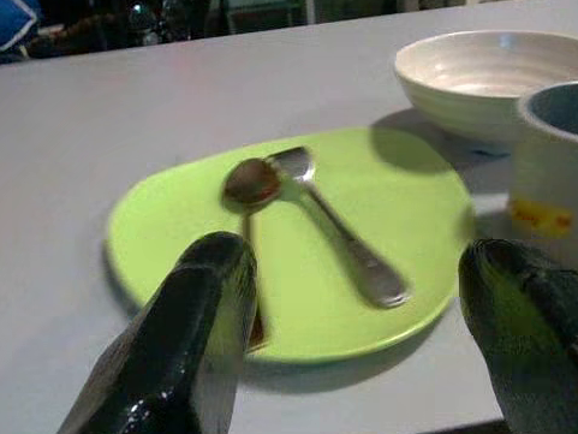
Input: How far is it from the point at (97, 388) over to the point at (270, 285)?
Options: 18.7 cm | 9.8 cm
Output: 18.7 cm
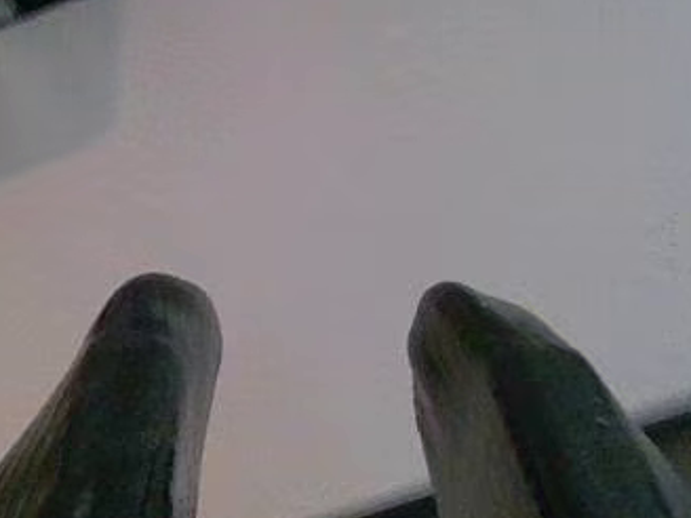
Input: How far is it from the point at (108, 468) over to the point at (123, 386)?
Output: 0.9 cm
